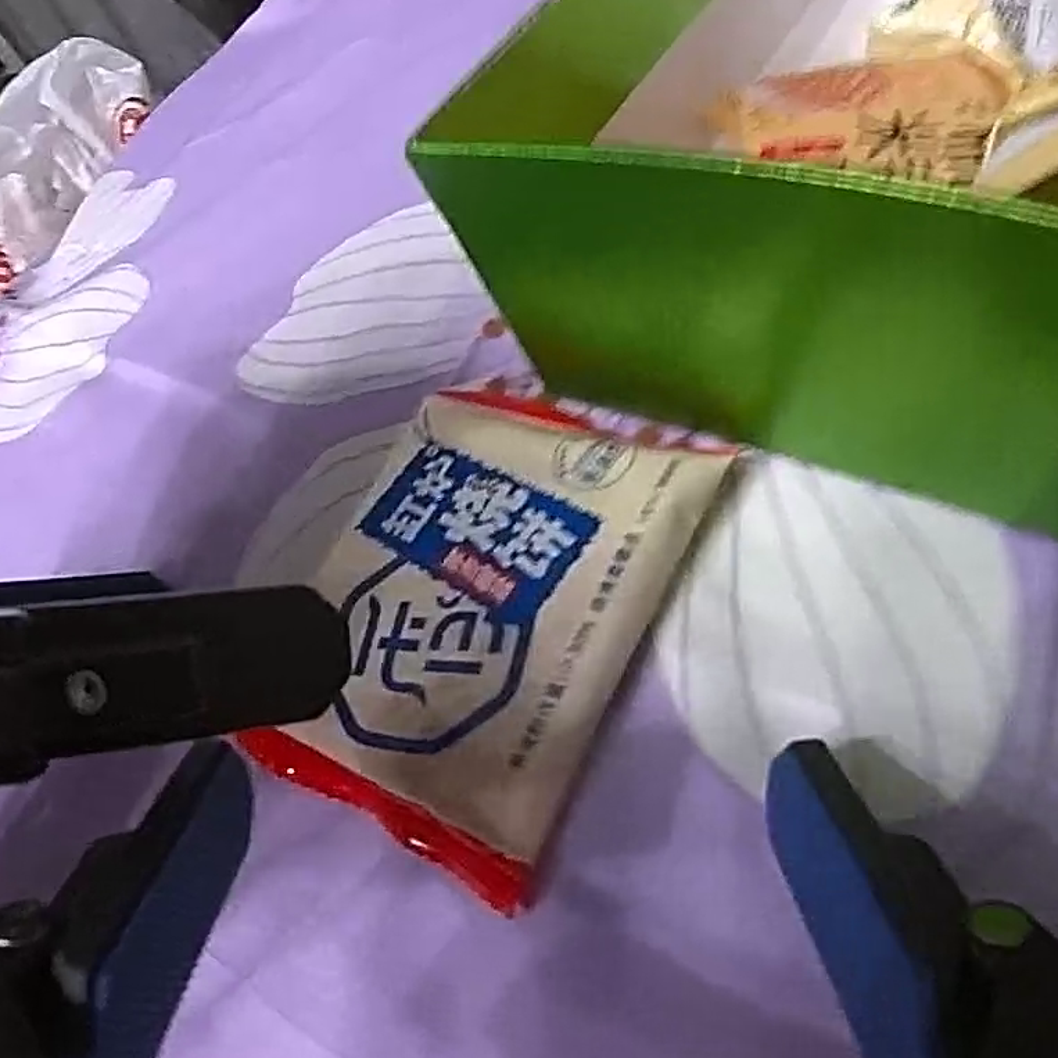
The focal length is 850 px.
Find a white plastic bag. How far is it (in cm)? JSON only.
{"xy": [72, 104], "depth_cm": 59.3}
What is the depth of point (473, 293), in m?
0.215
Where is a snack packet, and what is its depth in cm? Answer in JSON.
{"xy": [504, 567], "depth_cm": 15.3}
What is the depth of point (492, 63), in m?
0.143
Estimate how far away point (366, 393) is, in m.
0.209
